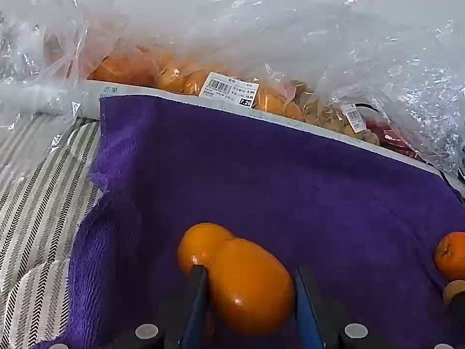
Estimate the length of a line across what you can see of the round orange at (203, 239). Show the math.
Actual size ~ 2.8 cm
Opposite edges: (179, 267), (217, 225)
Size in pixels = sqrt((217 - 179)**2 + (267 - 225)**2) = 57 px
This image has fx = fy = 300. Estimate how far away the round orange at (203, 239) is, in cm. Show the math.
Distance = focal length * actual size / size in pixels = 300 * 2.8 / 57 = 14.7 cm
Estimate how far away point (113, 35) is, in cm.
25.8
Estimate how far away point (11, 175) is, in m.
0.162
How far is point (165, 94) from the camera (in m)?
0.238
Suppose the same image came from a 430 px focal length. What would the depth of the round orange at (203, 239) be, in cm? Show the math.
Distance = focal length * actual size / size in pixels = 430 * 2.8 / 57 = 21.1 cm
